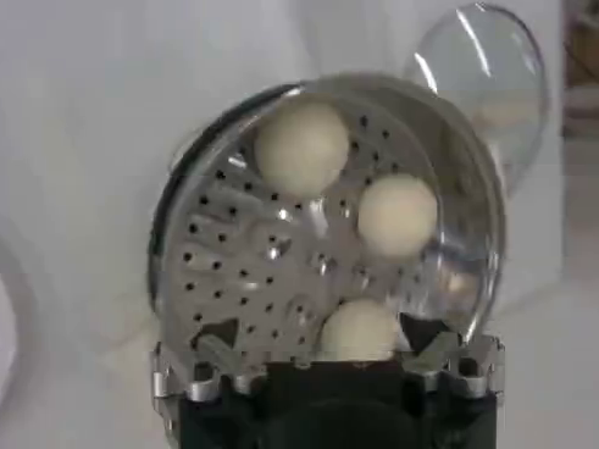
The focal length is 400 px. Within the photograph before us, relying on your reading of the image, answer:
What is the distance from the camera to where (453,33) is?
0.550 metres

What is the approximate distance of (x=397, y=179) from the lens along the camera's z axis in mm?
358

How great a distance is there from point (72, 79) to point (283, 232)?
25.4 cm

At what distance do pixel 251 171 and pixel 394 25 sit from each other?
333mm

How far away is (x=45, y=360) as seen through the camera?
419 millimetres

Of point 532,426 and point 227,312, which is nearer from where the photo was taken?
point 227,312

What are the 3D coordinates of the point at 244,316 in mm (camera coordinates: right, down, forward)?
(-48, 80, 346)

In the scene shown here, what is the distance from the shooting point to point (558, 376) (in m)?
0.549

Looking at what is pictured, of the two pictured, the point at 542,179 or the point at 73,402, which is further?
the point at 542,179

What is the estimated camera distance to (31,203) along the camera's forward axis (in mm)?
387

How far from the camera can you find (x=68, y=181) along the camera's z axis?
0.397 m

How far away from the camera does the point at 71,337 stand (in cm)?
42.6

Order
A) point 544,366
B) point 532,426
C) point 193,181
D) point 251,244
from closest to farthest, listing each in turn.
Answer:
1. point 193,181
2. point 251,244
3. point 532,426
4. point 544,366

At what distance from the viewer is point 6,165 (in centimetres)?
37.3

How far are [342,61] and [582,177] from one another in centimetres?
109.6

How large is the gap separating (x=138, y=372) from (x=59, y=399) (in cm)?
25.2

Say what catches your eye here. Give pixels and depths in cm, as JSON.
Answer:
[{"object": "steamer", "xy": [184, 238], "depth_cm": 30.8}]

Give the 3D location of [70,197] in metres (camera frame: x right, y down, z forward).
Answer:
(-0.231, -0.027, 0.400)
